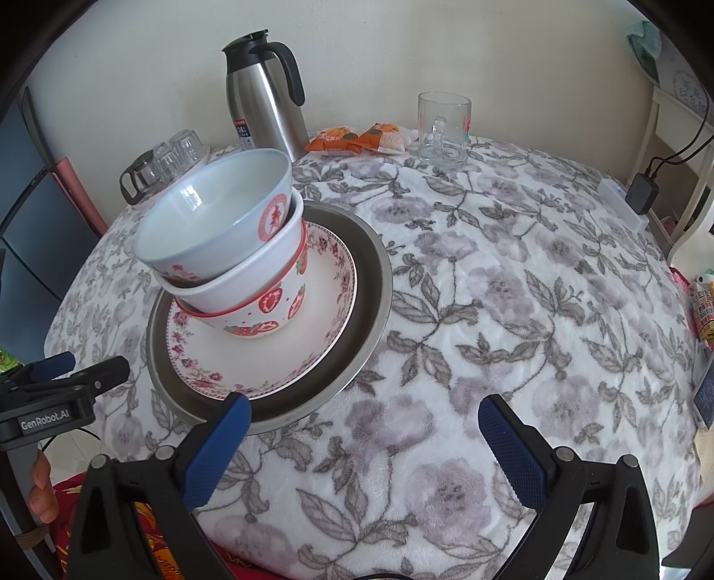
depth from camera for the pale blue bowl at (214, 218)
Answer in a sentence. The depth of the pale blue bowl at (214, 218) is 16.8 cm.
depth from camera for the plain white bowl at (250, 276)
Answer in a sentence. The depth of the plain white bowl at (250, 276) is 14.3 cm.
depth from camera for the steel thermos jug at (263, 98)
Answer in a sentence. The depth of the steel thermos jug at (263, 98) is 32.6 cm.
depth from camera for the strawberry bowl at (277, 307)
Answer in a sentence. The depth of the strawberry bowl at (277, 307) is 17.9 cm.
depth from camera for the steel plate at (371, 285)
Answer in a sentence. The depth of the steel plate at (371, 285) is 20.3 cm.
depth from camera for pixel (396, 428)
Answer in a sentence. The depth of pixel (396, 428) is 19.8 cm.
